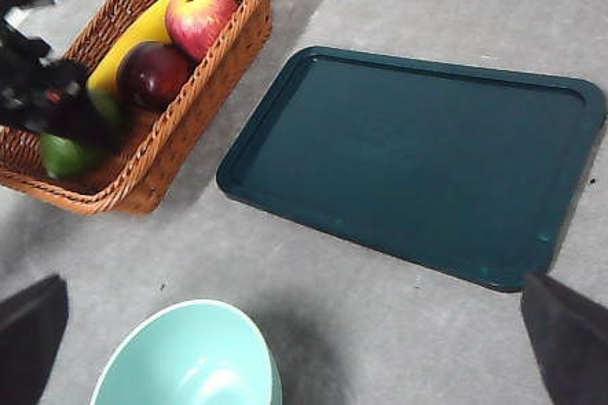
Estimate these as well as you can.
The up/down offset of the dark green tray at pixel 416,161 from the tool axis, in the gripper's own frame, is 10.2 centimetres down.
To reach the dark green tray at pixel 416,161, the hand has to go right.
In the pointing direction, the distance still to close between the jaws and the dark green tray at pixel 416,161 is 30.9 centimetres.
